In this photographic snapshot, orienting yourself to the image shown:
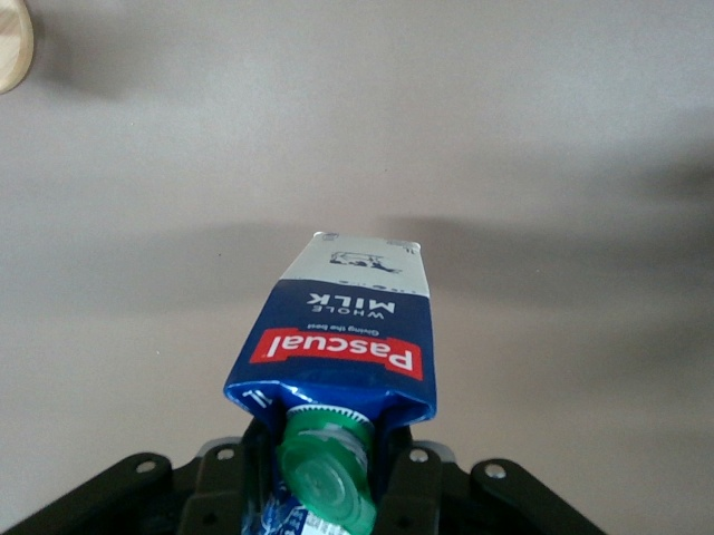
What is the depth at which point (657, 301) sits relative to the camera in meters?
0.474

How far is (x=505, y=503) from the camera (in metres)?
0.097

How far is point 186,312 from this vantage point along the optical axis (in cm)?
50.8

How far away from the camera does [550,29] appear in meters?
0.402

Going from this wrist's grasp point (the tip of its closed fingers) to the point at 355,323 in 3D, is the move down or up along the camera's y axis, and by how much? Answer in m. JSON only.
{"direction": "up", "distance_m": 0.043}

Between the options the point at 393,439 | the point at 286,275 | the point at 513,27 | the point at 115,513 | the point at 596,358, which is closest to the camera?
the point at 115,513

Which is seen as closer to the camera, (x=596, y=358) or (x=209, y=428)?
(x=596, y=358)

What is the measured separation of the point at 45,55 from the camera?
432 millimetres

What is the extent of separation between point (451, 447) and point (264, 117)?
17.57 inches

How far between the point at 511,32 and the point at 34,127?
19.52 inches

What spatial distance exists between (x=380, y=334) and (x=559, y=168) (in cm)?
37.0

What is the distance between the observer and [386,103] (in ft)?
1.407

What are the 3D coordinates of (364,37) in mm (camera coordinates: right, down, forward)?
(4, -226, 412)

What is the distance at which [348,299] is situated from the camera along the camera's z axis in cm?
17.6

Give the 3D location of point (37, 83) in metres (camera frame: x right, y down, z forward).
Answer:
(-0.331, -0.194, 0.440)

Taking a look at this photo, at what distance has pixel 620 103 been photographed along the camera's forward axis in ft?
1.370

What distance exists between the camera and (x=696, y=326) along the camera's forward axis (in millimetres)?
480

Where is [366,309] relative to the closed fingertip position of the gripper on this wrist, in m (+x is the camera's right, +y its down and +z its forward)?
(0.013, -0.048, 0.005)

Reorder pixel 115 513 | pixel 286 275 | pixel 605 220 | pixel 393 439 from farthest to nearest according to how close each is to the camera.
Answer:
pixel 605 220, pixel 286 275, pixel 393 439, pixel 115 513

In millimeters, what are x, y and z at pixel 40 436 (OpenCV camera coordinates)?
(-428, 220, 574)

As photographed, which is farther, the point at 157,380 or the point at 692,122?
the point at 157,380

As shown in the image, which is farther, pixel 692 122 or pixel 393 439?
pixel 692 122

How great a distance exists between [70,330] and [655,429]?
72.3 centimetres

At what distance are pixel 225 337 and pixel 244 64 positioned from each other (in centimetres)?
30.1

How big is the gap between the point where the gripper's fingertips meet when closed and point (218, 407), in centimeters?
43.1

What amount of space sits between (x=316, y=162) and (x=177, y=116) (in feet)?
0.490

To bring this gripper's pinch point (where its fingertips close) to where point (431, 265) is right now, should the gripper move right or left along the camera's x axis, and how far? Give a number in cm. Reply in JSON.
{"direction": "right", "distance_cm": 8.8}
